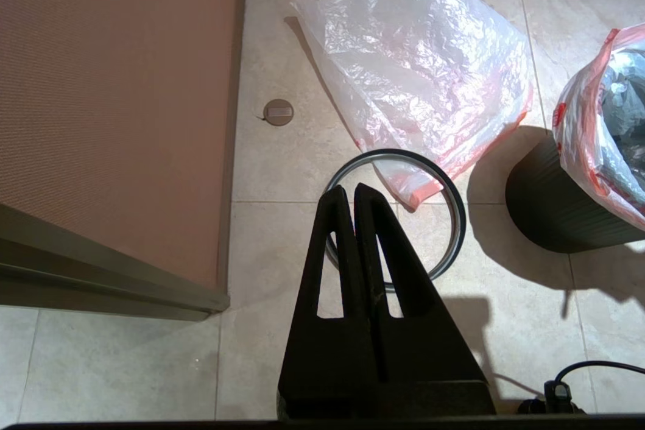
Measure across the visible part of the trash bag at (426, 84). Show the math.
Actual size ≈ 41.1 cm
Edges: (326, 84), (532, 84)
Size in pixels = 532 − 326 = 206 px
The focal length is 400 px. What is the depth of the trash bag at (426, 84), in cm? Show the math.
Distance from the camera = focal length × actual size / size in pixels = 400 × 41.1 / 206 = 79.8 cm
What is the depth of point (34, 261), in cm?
20.0
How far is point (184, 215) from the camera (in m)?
0.454
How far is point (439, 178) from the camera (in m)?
0.740
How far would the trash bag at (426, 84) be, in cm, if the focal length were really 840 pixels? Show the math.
Distance from the camera = focal length × actual size / size in pixels = 840 × 41.1 / 206 = 167.6 cm
